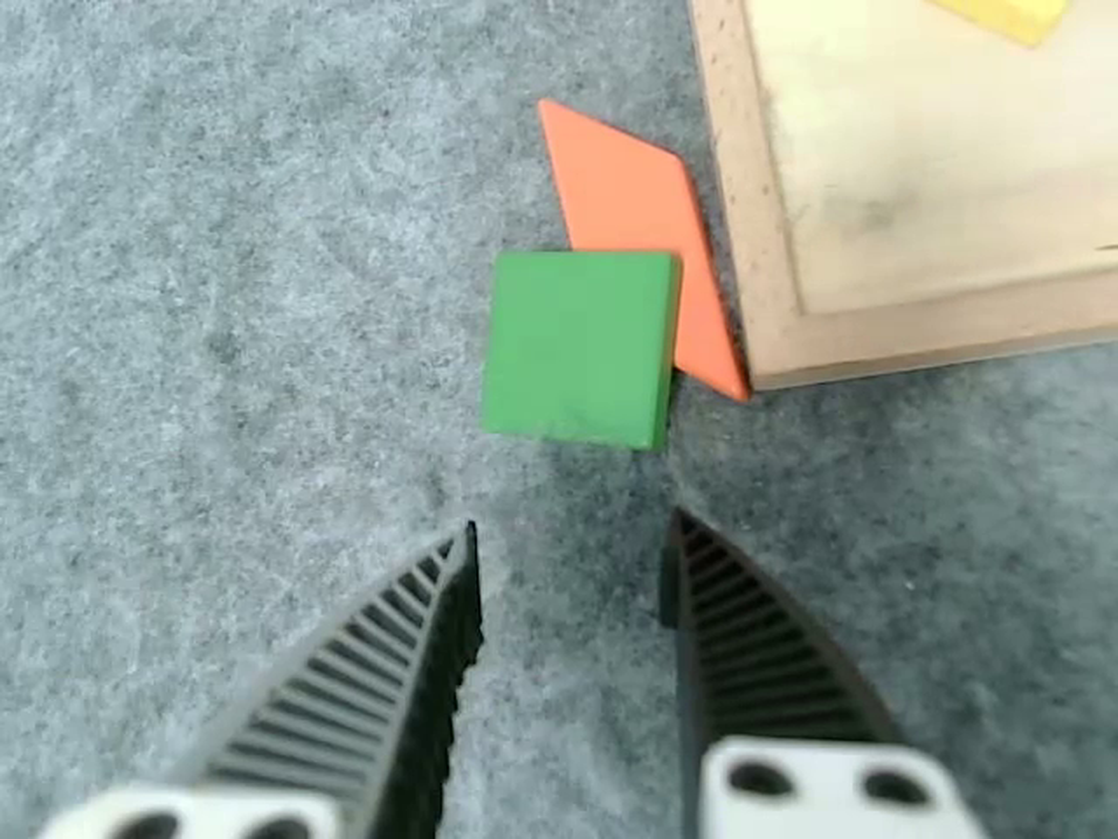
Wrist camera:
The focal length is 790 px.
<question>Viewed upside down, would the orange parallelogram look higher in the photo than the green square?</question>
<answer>no</answer>
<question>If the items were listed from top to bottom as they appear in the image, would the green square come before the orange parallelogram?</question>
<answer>no</answer>
